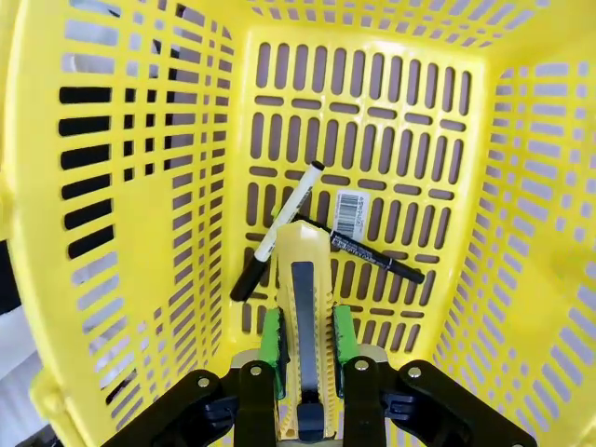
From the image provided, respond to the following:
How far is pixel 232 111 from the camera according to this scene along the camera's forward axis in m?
0.231

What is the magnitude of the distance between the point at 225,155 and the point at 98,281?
0.139 m

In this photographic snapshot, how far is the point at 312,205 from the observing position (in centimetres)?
25.6

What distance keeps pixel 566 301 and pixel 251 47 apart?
25.7 centimetres

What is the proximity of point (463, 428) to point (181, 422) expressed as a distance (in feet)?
0.265

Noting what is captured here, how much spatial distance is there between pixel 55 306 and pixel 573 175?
24.2 centimetres

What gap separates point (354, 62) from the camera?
0.222m

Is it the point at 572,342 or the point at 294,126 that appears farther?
the point at 294,126

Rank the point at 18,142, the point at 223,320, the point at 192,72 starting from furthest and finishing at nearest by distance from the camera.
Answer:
the point at 223,320, the point at 192,72, the point at 18,142

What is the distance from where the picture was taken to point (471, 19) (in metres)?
0.150

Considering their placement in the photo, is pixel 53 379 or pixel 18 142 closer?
pixel 18 142

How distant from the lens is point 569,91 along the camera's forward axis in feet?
0.418

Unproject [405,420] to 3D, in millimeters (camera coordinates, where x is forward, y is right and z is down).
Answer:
(94, 36, 64)

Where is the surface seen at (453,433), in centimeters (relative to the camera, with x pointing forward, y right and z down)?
(7.7, 4.5, 6.0)

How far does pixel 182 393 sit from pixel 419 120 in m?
0.227

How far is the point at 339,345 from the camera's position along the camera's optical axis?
11.7 centimetres

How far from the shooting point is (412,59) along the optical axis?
214mm

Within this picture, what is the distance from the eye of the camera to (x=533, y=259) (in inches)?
6.35

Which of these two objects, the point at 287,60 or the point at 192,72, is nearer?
the point at 192,72

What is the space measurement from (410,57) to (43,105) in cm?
22.6

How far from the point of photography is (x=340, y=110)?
0.233 m

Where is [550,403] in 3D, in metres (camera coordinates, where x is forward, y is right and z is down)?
(0.121, 0.133, 0.092)

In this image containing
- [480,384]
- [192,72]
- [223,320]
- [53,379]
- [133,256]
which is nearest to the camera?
[53,379]
